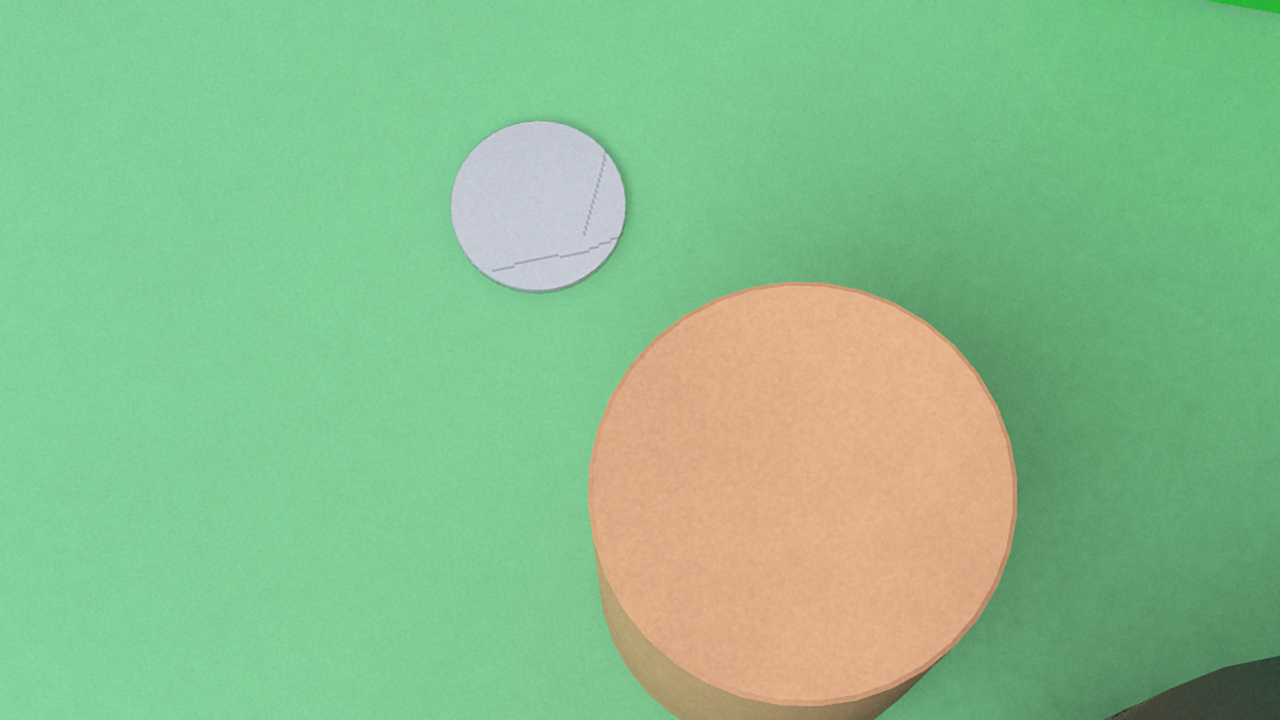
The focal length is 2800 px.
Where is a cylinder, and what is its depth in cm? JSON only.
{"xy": [797, 505], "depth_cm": 31.6}
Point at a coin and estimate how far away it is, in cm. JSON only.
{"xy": [538, 207], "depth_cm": 39.4}
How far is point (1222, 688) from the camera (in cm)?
24.0
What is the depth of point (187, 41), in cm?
40.2
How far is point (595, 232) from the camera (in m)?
0.394
